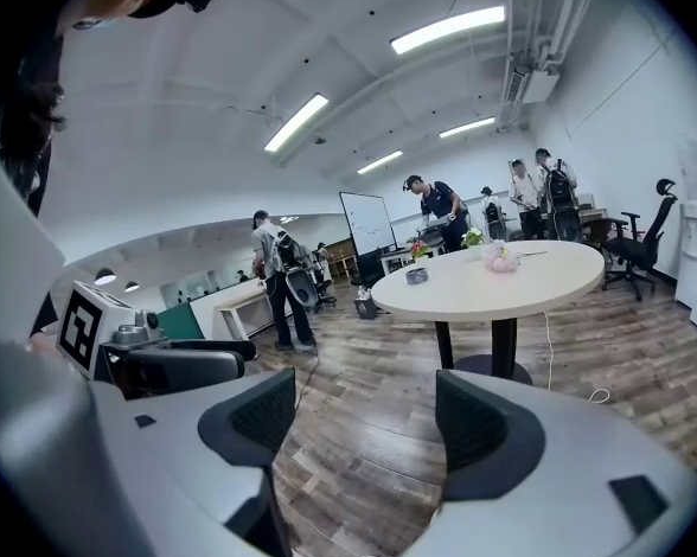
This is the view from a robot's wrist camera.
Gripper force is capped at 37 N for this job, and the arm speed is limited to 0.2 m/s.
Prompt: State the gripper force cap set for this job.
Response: 37 N

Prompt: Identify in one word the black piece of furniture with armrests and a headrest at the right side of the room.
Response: Chair

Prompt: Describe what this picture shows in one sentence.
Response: A fisheye view past two gripper jaws shows a bright room with a round table holding flowers, while several people, some wearing backpacks, stand working in the background.

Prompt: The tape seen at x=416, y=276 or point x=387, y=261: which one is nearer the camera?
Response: The nearer one is the tape seen at x=416, y=276.

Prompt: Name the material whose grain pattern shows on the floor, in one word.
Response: Wood

